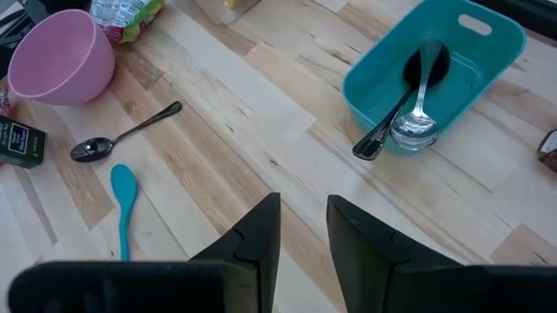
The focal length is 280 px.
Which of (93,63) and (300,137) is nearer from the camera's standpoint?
(300,137)

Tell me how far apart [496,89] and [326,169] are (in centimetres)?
19.7

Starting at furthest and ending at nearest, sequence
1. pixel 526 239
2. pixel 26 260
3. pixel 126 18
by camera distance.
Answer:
pixel 126 18
pixel 26 260
pixel 526 239

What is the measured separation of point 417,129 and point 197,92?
29.3cm

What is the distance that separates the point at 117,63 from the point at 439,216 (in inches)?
20.10

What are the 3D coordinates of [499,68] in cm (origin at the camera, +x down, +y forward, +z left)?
(-8.7, 27.0, -21.3)

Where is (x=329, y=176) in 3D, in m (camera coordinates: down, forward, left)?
(0.021, 0.312, -0.056)

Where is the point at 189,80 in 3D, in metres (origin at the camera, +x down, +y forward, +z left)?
(-0.114, 0.411, 0.131)

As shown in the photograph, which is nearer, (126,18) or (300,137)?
(300,137)

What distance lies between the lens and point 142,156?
1.272ft

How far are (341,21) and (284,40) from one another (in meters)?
0.080

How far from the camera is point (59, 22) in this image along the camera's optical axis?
16.94 inches

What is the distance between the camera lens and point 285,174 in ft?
1.070

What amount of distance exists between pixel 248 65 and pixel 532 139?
0.331 metres

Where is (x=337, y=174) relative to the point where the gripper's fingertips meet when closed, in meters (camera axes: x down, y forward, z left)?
(-0.001, 0.201, -0.053)

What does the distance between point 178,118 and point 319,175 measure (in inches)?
8.42

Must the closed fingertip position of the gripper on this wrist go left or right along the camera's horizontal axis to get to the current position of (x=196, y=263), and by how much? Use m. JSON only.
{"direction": "left", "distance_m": 0.021}

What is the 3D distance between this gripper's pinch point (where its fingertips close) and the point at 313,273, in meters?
0.201

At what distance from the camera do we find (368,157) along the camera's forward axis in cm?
22.0

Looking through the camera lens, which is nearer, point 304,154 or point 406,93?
point 406,93

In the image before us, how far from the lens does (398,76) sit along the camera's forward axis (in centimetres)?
32.1

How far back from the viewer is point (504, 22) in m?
0.256

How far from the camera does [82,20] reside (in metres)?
0.423

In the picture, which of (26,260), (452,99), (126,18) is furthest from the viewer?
(126,18)

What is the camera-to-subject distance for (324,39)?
1.224 feet

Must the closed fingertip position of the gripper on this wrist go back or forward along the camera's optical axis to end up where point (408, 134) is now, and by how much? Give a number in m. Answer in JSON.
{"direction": "forward", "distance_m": 0.120}

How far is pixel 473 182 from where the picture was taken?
0.896ft
